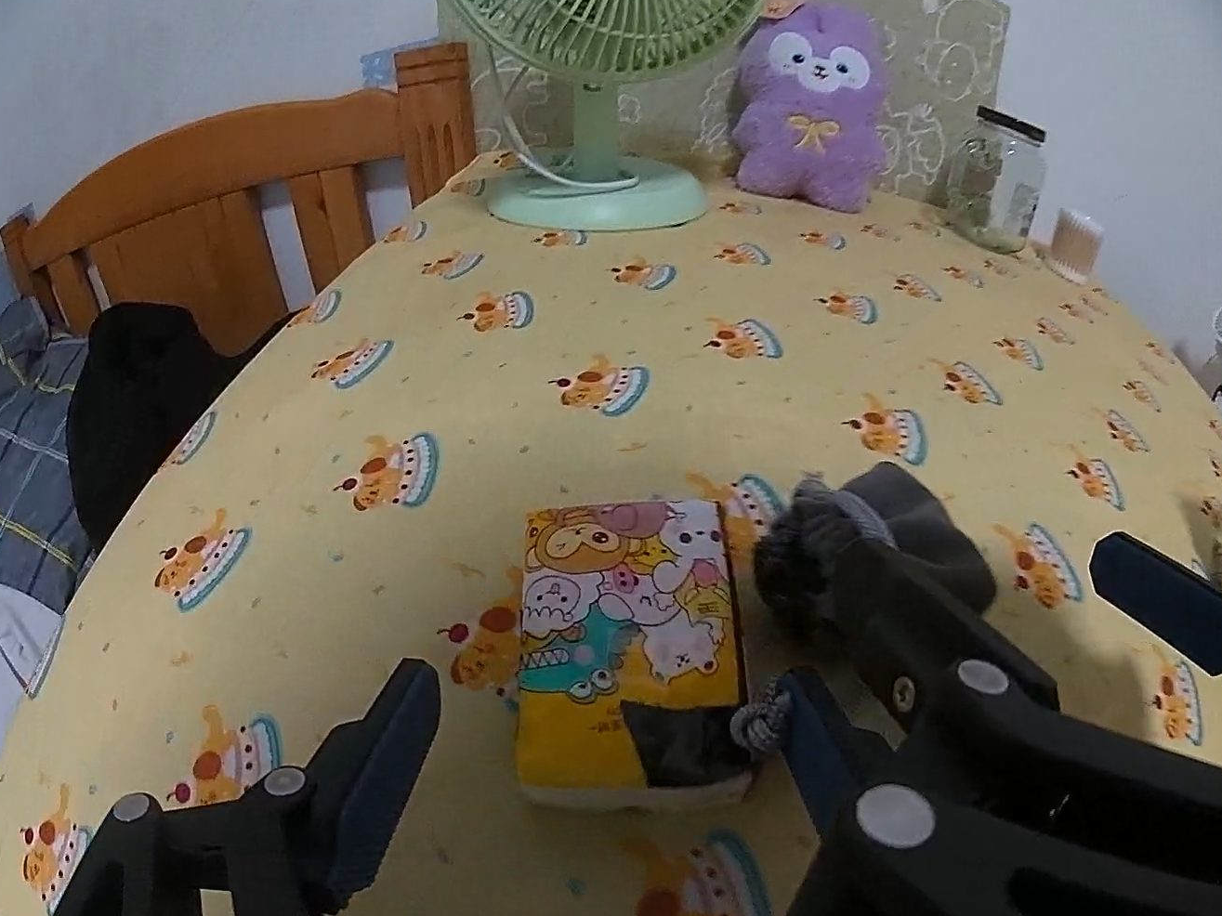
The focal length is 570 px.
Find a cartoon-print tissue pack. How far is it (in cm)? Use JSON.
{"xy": [630, 647], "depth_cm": 12.0}
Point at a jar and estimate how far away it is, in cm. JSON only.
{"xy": [996, 173], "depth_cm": 36.1}
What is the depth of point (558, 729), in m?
0.11
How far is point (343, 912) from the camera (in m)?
0.10
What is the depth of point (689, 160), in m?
0.49
